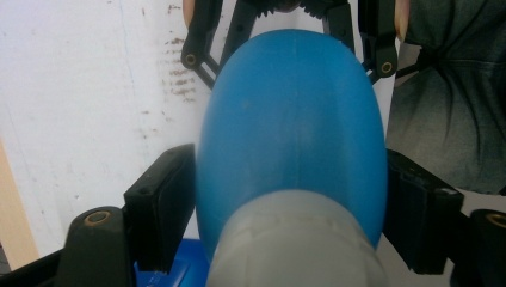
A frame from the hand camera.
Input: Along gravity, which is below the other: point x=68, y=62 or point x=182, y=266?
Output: point x=68, y=62
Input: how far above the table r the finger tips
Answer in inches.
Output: about 7.7 inches
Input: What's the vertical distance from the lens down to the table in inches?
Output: about 11.9 inches
